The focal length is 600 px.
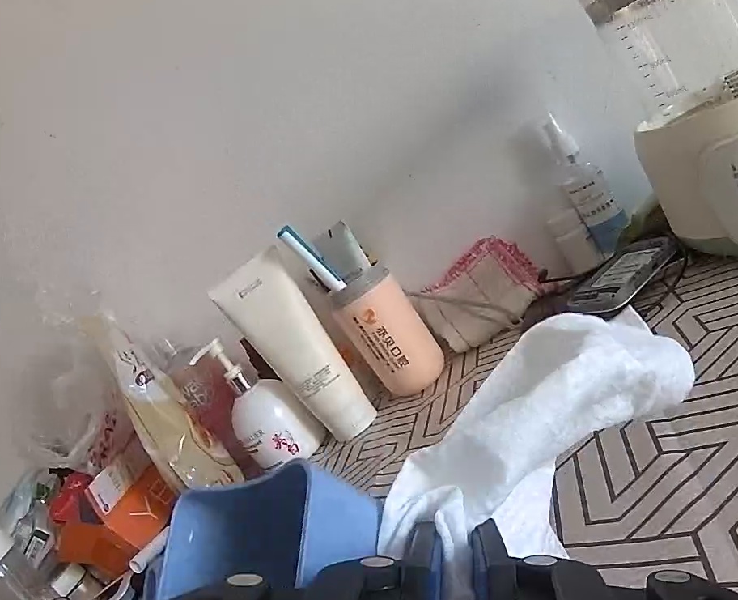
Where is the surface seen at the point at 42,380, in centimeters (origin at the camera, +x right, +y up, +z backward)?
(-47.3, -9.6, -77.4)

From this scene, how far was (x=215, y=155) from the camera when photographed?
625 millimetres

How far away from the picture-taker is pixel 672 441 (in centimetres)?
24.8

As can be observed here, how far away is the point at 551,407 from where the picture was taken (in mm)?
141

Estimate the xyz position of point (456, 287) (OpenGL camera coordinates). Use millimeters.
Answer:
(83, 13, -573)

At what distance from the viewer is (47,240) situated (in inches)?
27.82

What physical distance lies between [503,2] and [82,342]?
52.9cm

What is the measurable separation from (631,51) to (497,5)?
0.20 m

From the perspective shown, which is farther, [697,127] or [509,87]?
[509,87]

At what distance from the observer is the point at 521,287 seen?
1.794ft

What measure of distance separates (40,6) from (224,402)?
561mm

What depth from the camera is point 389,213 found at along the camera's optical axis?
0.60 metres

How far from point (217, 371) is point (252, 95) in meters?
0.28

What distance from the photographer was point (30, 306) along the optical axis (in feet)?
2.44

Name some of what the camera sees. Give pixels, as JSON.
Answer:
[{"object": "crumpled white cloth", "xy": [536, 404]}, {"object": "blue cup", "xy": [260, 525]}]

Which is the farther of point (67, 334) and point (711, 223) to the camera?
point (67, 334)

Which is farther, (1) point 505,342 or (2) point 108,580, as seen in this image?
(2) point 108,580

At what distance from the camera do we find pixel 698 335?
31.4 centimetres
